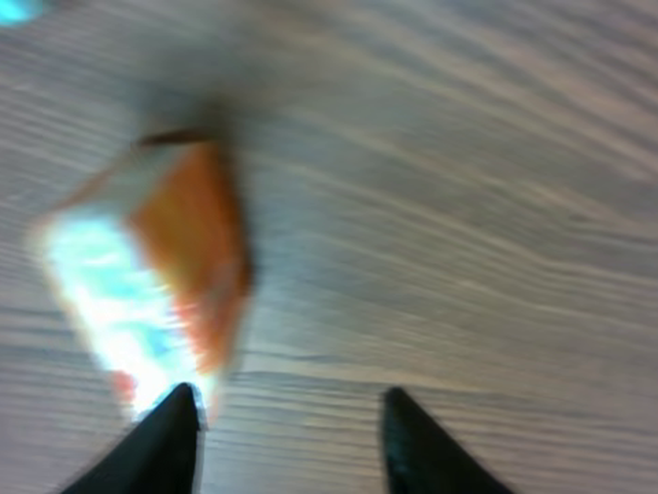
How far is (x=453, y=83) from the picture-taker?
0.437 ft

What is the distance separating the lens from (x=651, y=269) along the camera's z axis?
17.6cm

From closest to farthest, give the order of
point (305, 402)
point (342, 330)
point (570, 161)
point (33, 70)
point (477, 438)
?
point (33, 70)
point (570, 161)
point (342, 330)
point (305, 402)
point (477, 438)

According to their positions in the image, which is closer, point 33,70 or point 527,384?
point 33,70

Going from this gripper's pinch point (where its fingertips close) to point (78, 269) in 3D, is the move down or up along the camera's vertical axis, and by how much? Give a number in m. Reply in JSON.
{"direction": "up", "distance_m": 0.029}

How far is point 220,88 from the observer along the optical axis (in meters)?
0.129

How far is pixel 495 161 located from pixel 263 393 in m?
0.135

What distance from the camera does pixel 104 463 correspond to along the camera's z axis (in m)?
0.062

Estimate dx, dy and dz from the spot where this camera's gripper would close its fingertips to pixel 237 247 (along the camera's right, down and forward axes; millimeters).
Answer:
(-26, -34, 59)

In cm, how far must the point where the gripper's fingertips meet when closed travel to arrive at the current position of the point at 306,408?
11.7

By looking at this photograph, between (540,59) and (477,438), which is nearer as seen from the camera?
(540,59)

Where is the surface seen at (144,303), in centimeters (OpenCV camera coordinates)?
(-4.4, 1.3, 10.2)

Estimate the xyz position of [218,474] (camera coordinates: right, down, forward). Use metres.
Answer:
(-0.058, 0.118, 0.228)

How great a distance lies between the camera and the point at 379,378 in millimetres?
197

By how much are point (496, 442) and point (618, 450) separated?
66 millimetres

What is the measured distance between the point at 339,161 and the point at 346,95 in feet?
0.068

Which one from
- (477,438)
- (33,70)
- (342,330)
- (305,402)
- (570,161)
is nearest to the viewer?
(33,70)

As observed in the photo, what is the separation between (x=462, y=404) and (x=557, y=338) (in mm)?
52

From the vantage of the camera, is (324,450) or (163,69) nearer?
(163,69)

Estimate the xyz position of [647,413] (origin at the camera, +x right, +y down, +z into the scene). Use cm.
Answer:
(15.3, 8.0, 22.2)

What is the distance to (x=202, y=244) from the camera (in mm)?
120

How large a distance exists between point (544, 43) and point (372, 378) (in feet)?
0.461

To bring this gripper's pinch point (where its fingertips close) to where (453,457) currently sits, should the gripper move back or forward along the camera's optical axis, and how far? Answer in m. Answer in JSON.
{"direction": "back", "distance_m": 0.029}

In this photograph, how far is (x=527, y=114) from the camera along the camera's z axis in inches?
5.51

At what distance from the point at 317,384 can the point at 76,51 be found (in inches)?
6.07

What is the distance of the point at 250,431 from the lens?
21.1 cm

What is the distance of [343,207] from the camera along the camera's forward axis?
0.152 m
